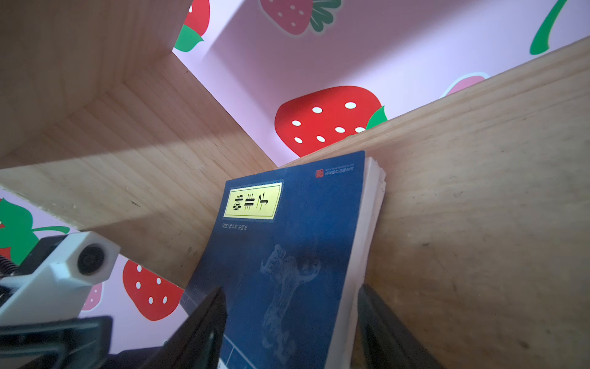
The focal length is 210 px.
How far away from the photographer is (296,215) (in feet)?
0.48

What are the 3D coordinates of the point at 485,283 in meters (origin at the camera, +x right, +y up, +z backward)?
(0.083, -0.042, -0.088)

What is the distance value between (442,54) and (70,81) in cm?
34.1

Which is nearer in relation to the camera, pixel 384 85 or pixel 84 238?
pixel 84 238

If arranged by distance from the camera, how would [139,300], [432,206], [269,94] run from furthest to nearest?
[139,300], [269,94], [432,206]

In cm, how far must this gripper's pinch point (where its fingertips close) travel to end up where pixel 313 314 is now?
1.9

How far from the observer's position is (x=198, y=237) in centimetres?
24.0

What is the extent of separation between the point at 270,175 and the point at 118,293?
535 millimetres

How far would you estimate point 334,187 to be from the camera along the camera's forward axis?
13.3 centimetres

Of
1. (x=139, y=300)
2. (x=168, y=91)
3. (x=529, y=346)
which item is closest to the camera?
(x=529, y=346)

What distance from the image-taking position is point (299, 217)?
0.473ft

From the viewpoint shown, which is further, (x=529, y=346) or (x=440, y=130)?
(x=440, y=130)

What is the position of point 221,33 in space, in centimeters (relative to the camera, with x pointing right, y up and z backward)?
(-9.8, 19.2, -28.8)

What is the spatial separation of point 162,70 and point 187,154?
0.322 ft

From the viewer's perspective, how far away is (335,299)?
3.91 inches

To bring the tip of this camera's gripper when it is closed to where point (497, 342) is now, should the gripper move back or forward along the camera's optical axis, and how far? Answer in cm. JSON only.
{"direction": "back", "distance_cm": 1.8}

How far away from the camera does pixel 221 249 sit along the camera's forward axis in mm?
207

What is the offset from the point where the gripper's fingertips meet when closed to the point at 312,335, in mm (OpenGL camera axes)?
(11, -19, -4)

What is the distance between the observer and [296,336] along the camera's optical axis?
103mm

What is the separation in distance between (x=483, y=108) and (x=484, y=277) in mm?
115

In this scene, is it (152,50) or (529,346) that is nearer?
(529,346)

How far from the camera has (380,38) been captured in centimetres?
23.4

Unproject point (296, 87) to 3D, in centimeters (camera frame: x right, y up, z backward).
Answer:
(0.7, 12.9, -30.6)

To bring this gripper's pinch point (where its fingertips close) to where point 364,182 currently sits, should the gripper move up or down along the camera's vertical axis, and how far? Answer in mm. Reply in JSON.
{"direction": "up", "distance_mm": 49}

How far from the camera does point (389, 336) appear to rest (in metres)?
0.07

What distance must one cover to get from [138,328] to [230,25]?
628 millimetres

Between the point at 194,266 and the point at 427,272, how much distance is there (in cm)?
22.3
